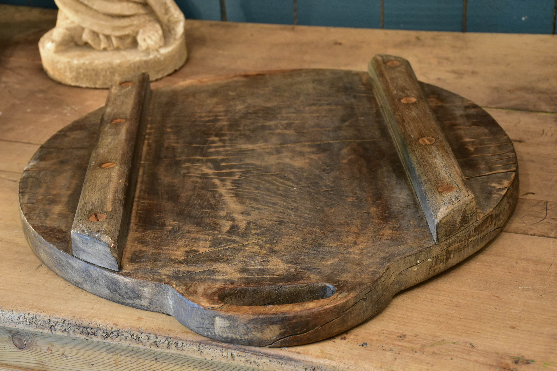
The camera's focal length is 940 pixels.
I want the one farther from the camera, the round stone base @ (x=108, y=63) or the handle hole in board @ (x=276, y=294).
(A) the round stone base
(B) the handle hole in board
(A) the round stone base
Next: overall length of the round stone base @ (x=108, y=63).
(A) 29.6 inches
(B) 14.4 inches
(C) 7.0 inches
(C) 7.0 inches
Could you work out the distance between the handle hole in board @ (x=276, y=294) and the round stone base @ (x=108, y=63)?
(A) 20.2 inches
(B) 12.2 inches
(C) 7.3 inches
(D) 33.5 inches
(A) 20.2 inches
